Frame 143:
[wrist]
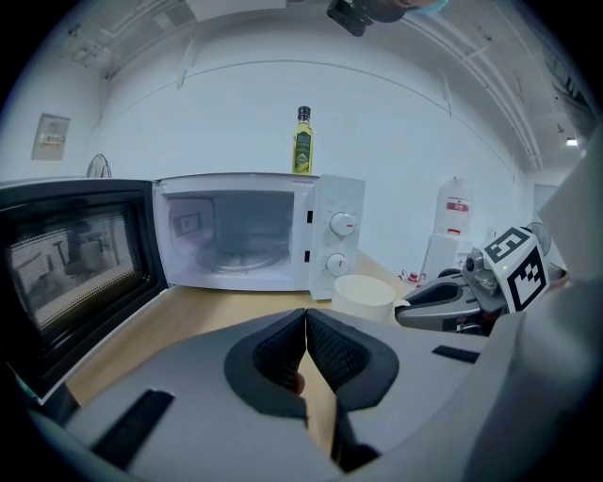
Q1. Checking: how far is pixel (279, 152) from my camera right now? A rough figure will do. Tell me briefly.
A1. Around 829 mm.

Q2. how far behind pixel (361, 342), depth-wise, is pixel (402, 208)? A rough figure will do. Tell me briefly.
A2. Depth difference is 898 mm.

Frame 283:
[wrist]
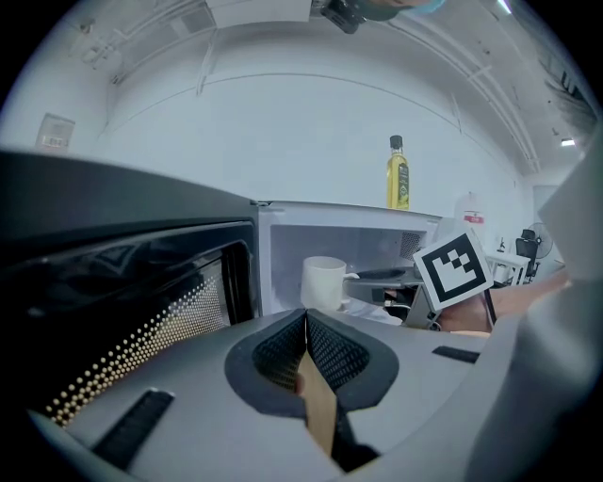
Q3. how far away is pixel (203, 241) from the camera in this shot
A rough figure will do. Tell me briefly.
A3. Pixel (203, 241) sits about 70 mm away.

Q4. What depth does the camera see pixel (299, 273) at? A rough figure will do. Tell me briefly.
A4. Somewhere near 456 mm.

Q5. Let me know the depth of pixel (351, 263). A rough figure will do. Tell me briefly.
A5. Depth: 482 mm.

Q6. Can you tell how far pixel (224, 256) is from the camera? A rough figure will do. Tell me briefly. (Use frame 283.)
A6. Somewhere near 116 mm.

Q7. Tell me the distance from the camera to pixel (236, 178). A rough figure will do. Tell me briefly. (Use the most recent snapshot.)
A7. About 425 mm from the camera.

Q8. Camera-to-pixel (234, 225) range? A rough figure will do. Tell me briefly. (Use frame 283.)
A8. Depth: 103 mm.

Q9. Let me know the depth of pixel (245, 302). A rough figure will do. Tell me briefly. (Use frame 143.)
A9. Estimated at 267 mm.

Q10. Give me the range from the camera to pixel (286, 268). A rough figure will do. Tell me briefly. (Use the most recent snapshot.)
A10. The depth is 455 mm.

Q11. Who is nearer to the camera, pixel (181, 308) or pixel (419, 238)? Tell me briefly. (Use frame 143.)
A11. It's pixel (181, 308).

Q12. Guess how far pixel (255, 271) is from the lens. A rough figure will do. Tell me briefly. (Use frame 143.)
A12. That's 310 mm.

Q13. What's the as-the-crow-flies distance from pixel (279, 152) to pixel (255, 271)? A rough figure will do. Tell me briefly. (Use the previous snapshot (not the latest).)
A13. I get 823 mm.

